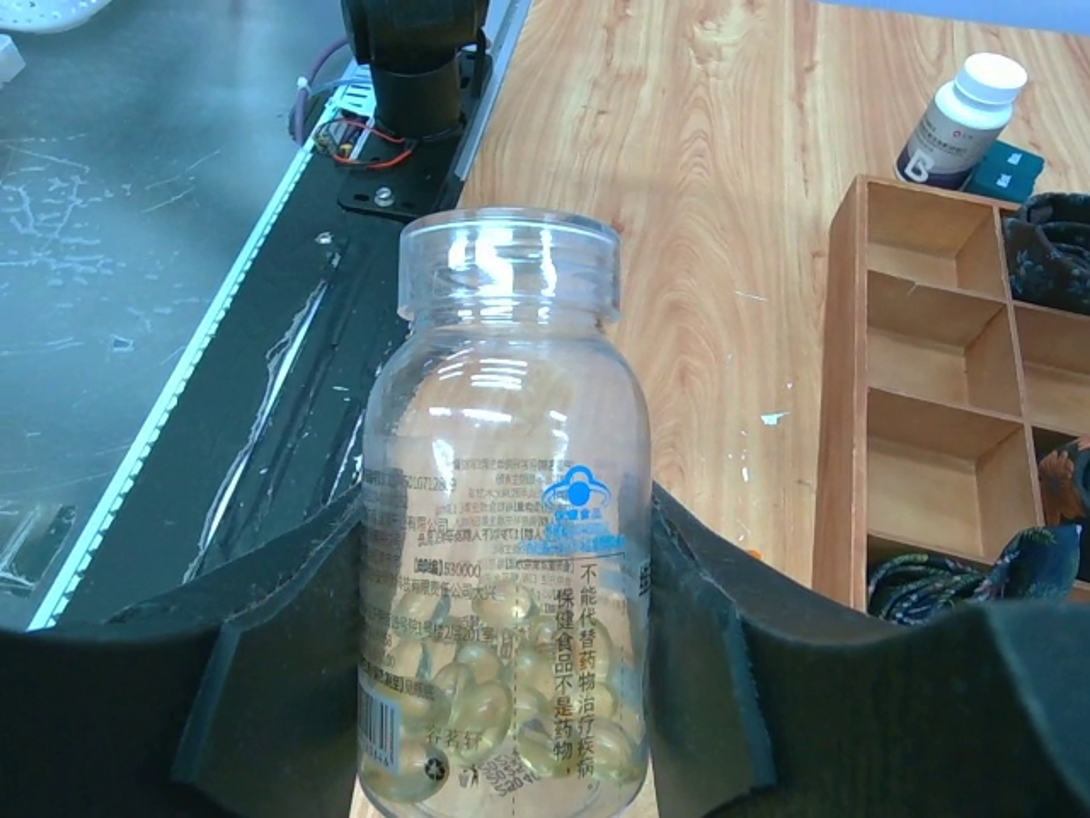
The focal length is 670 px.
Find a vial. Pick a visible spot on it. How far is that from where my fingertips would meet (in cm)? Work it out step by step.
Where the fingertips would meet: at (511, 492), depth ≈ 14.9 cm
Vial: at (504, 566), depth ≈ 9.2 cm
Ahead = object depth - fingertip depth = 9.2 - 14.9 = -5.7 cm
Right of the fingertips ≈ 0.2 cm
Down from the fingertips ≈ 0.3 cm
Straight-line distance = √(ahead² + right² + down²) = √((-5.7)² + 0.2² + 0.3²) = 5.7 cm
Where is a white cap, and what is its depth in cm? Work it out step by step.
Pixel: (990, 77)
Edge pixels: (964, 65), (1017, 92)
Span in the image = √((1017 - 964)² + (92 - 65)²) = 59 px
Real span ≈ 3.7 cm
Depth = focal length × real span / span in the image = 670 × 3.7 / 59 = 42.0 cm
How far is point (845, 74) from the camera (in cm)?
57.2
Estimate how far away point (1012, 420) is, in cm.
33.9
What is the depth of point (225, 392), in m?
0.385
